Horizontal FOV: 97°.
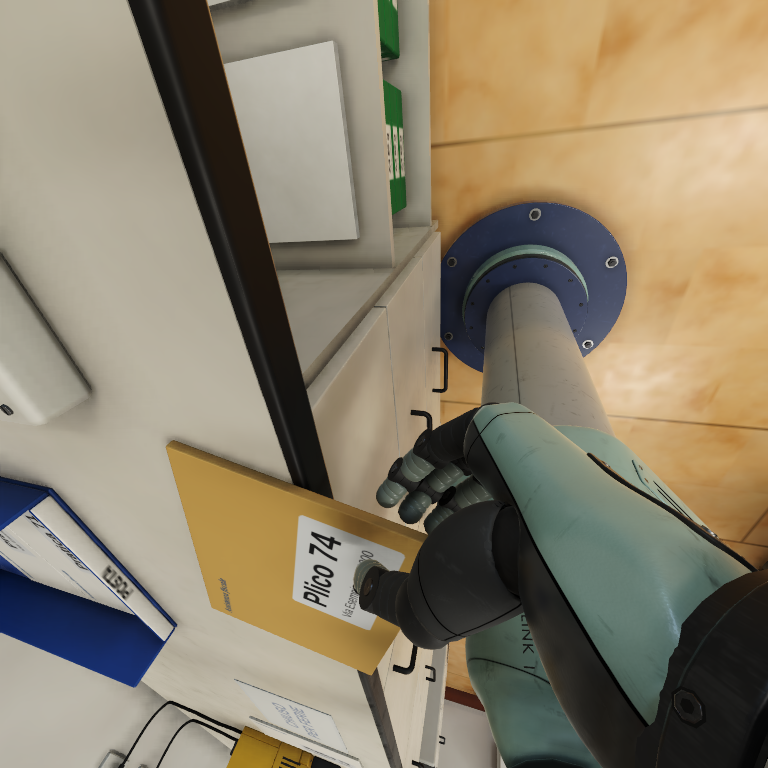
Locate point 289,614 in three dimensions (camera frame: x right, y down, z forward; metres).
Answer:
(-0.077, 0.187, 0.276)

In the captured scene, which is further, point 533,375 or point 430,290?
point 430,290

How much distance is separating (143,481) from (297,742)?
2.417 feet

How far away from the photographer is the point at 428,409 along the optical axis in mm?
838

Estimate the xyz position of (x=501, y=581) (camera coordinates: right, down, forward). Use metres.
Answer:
(0.029, 0.049, 0.085)

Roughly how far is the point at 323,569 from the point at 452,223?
0.89m

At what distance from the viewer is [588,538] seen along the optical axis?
0.226 ft

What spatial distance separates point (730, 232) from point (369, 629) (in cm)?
105.9

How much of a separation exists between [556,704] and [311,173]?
0.58m

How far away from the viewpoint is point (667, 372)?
37.34 inches

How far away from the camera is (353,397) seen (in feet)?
1.08

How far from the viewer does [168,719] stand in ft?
2.93

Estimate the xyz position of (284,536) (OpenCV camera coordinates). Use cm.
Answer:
(-6.0, 9.2, 20.6)

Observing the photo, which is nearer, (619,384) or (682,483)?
(619,384)

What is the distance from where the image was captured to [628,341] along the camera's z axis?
3.056 feet

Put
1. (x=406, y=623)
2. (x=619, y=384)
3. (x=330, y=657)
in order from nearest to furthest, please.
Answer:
(x=406, y=623), (x=330, y=657), (x=619, y=384)

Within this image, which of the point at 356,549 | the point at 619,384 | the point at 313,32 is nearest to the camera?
the point at 356,549

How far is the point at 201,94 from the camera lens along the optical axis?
101mm

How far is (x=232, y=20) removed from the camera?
408 millimetres

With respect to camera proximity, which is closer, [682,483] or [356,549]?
[356,549]

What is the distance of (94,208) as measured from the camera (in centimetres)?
12.2

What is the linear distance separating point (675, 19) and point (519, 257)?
1.501 ft

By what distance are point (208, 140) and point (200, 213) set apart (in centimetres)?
2.1
